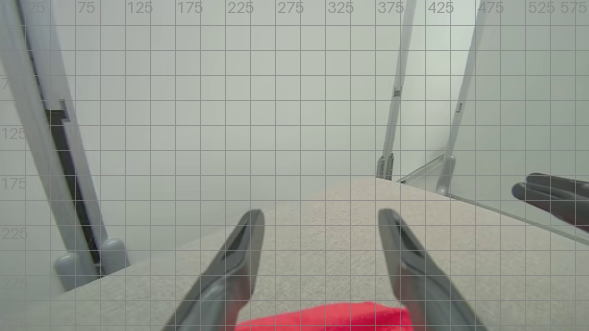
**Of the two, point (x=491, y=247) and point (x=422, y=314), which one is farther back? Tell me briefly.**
I think point (x=491, y=247).

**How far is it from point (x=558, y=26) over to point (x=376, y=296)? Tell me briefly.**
Best guess: 1.019 m.

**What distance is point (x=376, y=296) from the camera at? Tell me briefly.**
It's about 0.266 m away.

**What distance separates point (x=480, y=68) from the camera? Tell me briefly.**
It's roughly 0.982 m from the lens.

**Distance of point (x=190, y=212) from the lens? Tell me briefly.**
About 0.695 m from the camera.

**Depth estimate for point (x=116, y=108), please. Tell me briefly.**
Somewhere near 0.545 m.

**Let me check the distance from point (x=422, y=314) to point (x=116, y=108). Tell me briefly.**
Just about 0.602 m.

